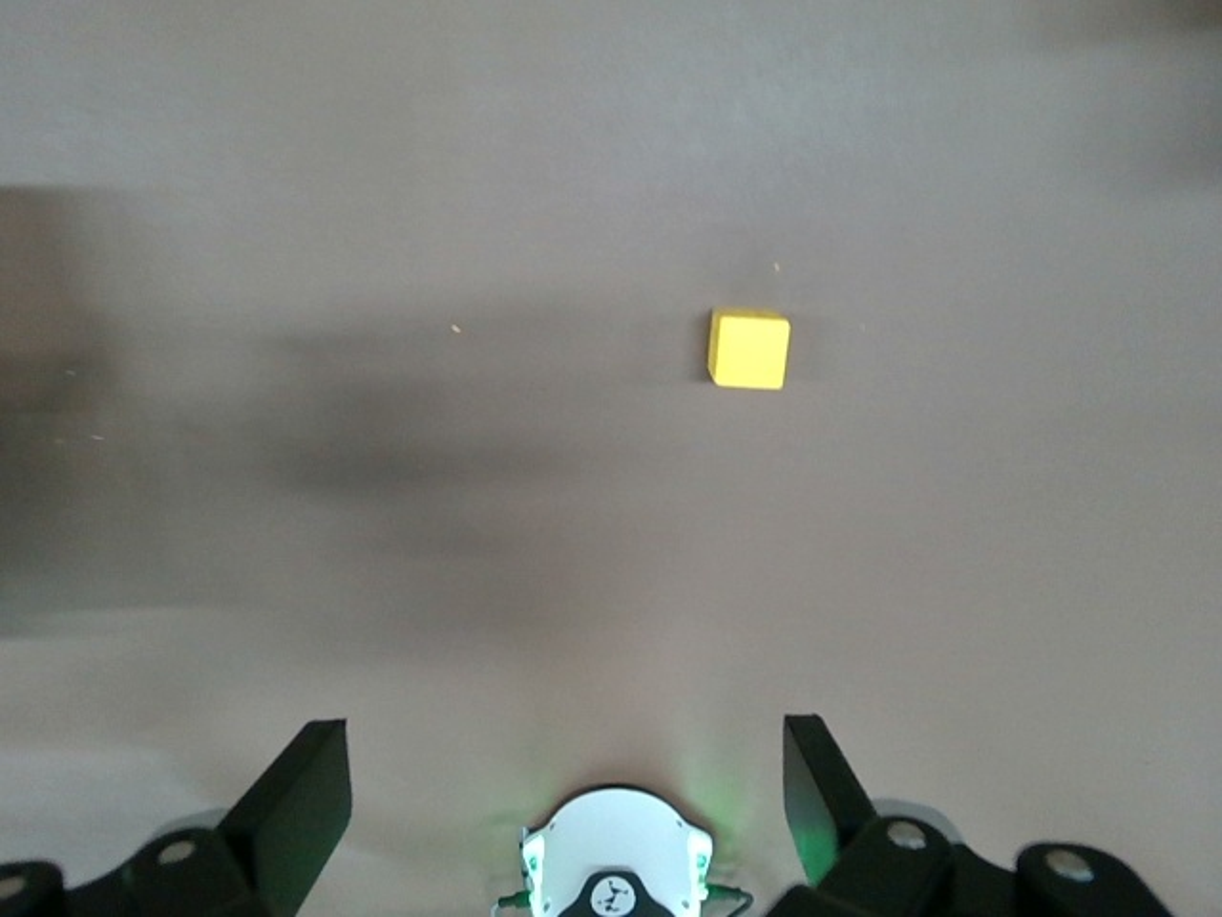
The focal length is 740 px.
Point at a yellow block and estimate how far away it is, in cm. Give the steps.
Position in the image: (749, 339)
Edges: (709, 346), (785, 351)
Size in the image = √((785 - 709)² + (351 - 346)²) = 76 px
True size ≈ 5.4 cm
Distance from the camera = focal length · true size / size in the image = 740 · 5.4 / 76 = 52.6 cm
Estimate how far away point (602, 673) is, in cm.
67.2
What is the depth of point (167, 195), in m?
0.534
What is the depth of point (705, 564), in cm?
63.2
